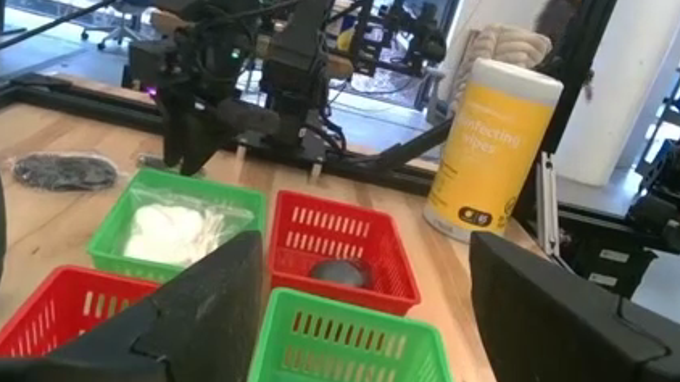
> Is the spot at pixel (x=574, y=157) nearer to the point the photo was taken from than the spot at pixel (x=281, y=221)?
no
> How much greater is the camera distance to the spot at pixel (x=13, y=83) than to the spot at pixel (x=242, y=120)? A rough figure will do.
22 cm
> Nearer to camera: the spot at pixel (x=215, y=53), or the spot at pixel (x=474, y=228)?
the spot at pixel (x=215, y=53)
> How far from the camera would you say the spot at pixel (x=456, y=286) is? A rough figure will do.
54 cm
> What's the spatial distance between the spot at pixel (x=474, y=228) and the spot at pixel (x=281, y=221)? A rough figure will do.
26 cm
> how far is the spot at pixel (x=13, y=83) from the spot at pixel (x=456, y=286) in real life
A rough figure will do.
63 cm
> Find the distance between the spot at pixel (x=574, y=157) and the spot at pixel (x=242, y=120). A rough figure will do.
438 cm
